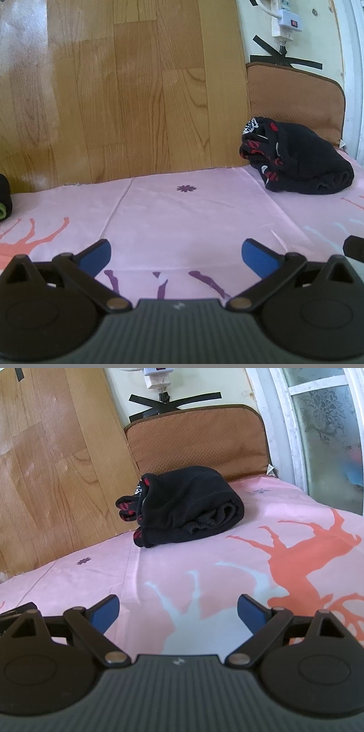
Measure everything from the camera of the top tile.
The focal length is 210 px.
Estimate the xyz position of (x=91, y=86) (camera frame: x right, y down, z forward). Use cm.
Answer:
(-17.9, -19.2, 35.8)

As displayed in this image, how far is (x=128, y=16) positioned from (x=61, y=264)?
1.437 feet

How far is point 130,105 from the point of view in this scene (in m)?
0.385

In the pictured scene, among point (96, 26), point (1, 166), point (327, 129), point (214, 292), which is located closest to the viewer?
point (214, 292)

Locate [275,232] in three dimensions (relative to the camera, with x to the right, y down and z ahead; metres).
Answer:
(0.112, 0.059, 0.226)

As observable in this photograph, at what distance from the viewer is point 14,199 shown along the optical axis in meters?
0.361

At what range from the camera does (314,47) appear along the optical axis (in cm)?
37.3

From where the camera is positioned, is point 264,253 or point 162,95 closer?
point 264,253

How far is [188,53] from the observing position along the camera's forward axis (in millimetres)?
356

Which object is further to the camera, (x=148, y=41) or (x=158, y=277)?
(x=148, y=41)

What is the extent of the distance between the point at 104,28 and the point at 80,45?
0.058 m

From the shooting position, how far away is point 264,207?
0.278 meters

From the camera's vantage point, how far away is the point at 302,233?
21.5 cm

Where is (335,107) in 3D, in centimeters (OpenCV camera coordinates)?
(41.8, -20.9, 43.0)

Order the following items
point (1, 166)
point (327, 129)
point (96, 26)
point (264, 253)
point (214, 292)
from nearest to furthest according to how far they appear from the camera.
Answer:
1. point (264, 253)
2. point (214, 292)
3. point (96, 26)
4. point (1, 166)
5. point (327, 129)

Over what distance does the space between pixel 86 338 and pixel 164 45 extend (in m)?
0.432

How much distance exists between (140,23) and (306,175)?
407 millimetres

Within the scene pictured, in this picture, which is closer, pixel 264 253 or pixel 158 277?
pixel 264 253

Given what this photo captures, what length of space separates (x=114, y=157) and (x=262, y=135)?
0.299 metres

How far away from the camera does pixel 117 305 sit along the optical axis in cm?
5.7

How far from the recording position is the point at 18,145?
37.8 centimetres

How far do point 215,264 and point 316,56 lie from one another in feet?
1.801

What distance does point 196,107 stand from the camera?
1.313 feet
